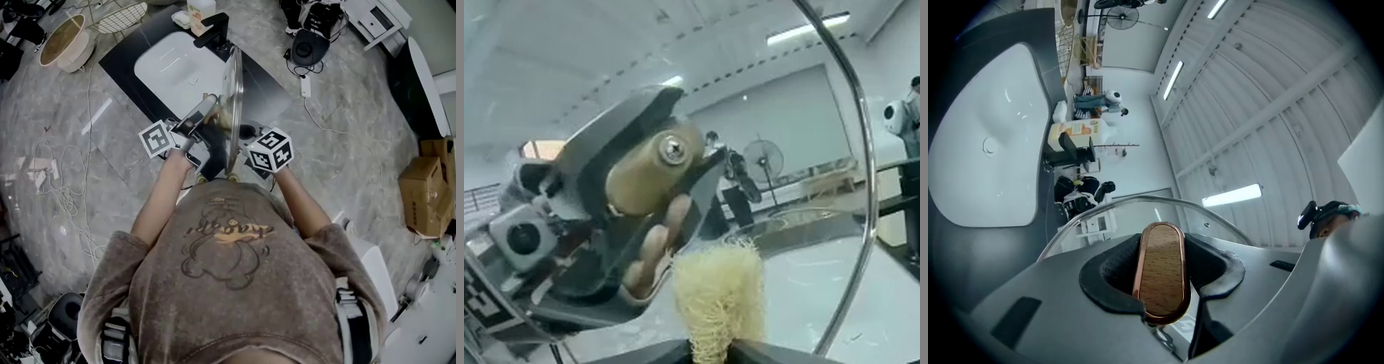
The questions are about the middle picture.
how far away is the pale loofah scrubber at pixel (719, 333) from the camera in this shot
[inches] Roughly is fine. Roughly 3in.
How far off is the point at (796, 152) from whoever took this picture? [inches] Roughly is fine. Roughly 166in.
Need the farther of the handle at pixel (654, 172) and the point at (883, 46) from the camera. The point at (883, 46).
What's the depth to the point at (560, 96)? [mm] Roughly 3130mm.
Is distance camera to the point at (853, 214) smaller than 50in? Yep.
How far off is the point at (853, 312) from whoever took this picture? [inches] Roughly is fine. Roughly 10in.
